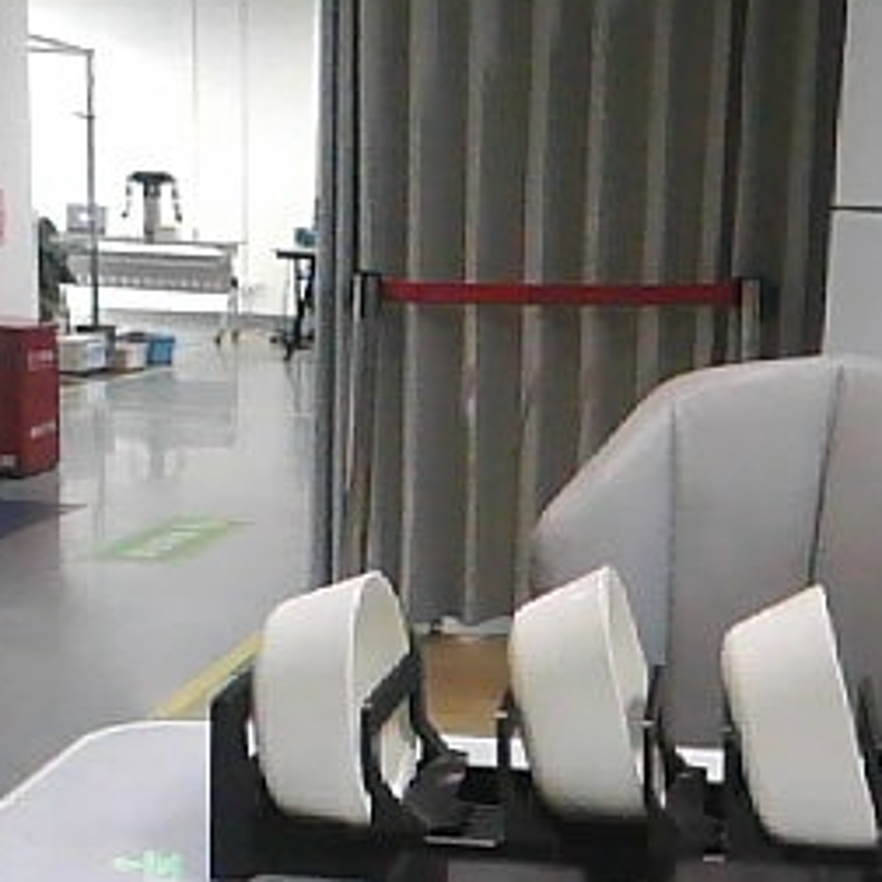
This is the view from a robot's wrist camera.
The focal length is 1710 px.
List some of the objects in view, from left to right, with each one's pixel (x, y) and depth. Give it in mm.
- white cup: [320, 656], 717 mm
- white cup: [579, 670], 715 mm
- white cup: [785, 691], 697 mm

